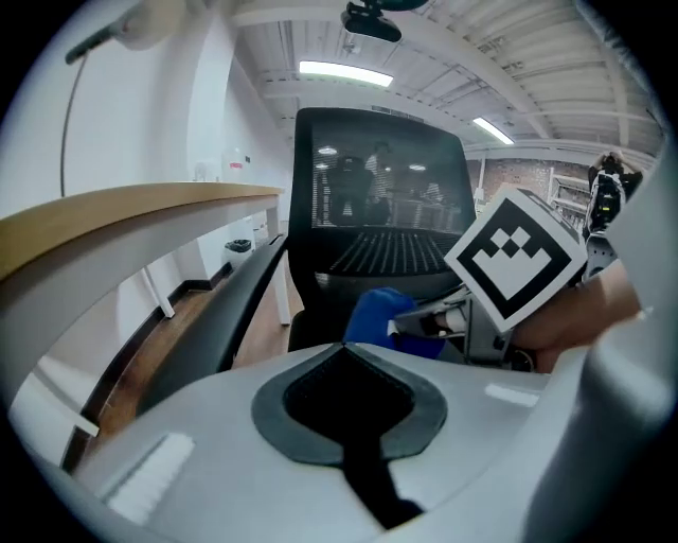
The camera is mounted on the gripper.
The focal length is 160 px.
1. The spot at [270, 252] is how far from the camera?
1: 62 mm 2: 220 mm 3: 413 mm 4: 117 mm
2
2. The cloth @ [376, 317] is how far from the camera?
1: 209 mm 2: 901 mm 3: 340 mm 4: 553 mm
1
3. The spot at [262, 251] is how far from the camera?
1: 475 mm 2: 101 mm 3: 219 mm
3
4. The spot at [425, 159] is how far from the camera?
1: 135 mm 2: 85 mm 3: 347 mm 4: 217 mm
3
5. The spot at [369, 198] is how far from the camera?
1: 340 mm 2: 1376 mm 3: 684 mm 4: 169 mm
1
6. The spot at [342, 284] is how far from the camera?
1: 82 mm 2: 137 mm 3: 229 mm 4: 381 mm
4
